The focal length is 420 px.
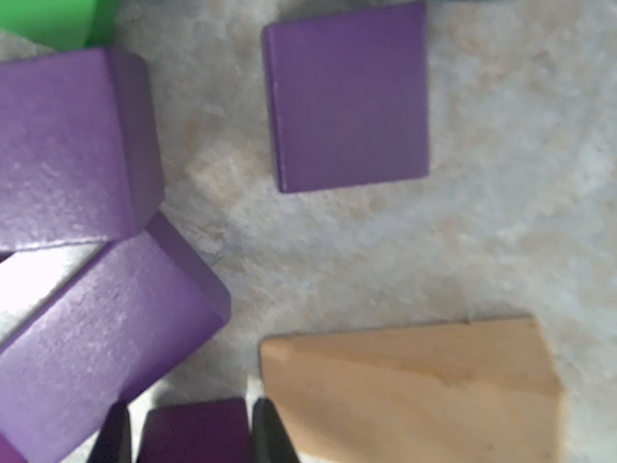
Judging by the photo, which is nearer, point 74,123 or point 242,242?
point 74,123

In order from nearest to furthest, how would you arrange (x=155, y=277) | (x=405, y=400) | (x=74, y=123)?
(x=74, y=123) < (x=155, y=277) < (x=405, y=400)

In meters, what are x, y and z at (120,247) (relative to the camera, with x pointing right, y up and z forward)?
(-0.038, -0.003, 0.079)

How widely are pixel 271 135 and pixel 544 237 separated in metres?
0.062

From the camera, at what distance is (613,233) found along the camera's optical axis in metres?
0.107

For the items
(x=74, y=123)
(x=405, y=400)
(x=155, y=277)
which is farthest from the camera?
(x=405, y=400)

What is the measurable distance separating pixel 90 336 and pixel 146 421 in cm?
2.3

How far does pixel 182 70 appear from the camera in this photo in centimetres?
8.1

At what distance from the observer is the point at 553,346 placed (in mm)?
114

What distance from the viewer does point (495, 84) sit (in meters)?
0.093

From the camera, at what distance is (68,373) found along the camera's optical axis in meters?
0.086

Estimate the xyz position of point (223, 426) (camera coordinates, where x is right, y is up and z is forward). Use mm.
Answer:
(-19, -39, 94)

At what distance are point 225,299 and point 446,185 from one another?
5.2 centimetres

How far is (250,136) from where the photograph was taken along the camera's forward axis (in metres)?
0.087

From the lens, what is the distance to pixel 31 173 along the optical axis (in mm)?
60

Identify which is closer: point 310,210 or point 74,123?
point 74,123

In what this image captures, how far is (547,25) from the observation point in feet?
0.299

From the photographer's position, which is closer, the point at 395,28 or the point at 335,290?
the point at 395,28

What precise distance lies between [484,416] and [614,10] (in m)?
0.077

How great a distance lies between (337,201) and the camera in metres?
0.095

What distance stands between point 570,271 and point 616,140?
0.087ft

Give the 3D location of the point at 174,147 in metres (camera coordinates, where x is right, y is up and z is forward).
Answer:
(-0.029, 0.016, 0.085)
